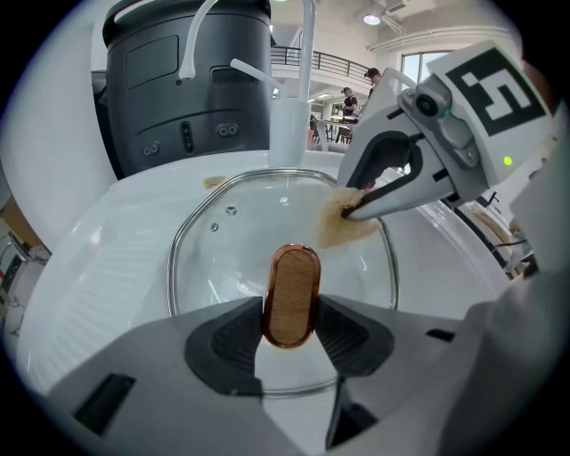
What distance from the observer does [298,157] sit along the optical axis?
183mm

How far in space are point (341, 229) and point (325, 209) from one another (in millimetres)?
32

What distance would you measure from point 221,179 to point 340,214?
0.668ft

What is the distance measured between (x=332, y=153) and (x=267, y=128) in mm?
239

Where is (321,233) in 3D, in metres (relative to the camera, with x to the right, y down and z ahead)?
(0.032, 0.005, 0.121)

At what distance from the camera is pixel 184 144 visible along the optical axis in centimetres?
29.5

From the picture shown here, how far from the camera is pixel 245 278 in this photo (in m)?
0.25

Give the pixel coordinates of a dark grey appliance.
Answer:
[187,81]

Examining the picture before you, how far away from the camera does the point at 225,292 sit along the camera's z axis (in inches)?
8.63

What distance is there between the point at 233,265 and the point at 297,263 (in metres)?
0.20

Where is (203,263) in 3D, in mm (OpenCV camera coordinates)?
(-161, 69, 231)

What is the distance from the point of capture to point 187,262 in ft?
0.67

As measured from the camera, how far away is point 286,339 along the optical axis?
83mm

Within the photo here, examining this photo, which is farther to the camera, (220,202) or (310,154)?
(310,154)

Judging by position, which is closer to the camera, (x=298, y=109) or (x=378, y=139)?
(x=378, y=139)

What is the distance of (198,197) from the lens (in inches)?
7.16

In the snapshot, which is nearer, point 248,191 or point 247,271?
point 248,191

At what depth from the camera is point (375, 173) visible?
4.76 inches
